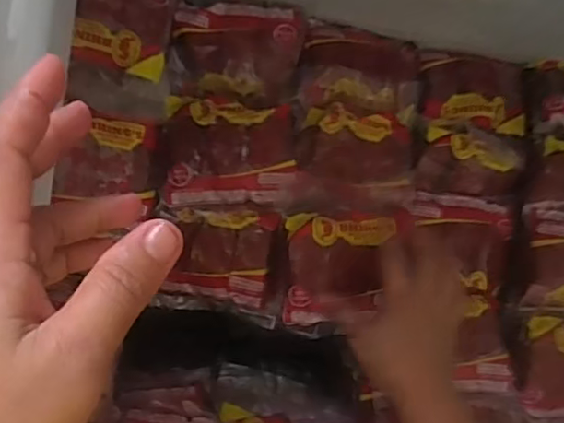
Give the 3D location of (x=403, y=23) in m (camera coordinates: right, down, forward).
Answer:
(0.113, -0.179, 0.601)

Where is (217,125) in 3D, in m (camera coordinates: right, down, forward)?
(-0.060, -0.076, 0.531)

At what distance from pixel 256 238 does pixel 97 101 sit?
18.5 centimetres

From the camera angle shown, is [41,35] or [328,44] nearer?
[41,35]

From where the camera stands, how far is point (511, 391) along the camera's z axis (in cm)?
56.6

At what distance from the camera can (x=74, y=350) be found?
160 millimetres

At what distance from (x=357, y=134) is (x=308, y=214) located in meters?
0.09

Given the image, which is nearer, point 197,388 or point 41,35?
point 41,35

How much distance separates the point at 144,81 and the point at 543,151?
1.290ft

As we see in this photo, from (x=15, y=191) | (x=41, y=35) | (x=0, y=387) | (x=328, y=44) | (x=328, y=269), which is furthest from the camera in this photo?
(x=328, y=44)

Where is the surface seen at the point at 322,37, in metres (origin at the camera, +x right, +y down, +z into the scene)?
(0.035, -0.165, 0.587)

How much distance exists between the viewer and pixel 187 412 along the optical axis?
21.36 inches

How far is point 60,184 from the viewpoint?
1.553 ft

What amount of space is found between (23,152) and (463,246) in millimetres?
486

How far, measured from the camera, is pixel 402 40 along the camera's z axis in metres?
0.63

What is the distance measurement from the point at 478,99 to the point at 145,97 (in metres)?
0.33

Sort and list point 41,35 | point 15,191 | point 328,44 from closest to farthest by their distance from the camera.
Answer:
point 15,191 → point 41,35 → point 328,44

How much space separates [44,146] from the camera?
0.715 feet

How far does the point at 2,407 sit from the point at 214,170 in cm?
38.9

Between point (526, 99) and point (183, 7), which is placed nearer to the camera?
point (183, 7)

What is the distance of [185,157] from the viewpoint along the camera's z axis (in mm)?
531

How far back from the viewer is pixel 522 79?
65.2 centimetres

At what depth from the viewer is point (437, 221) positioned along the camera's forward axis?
58.2 centimetres
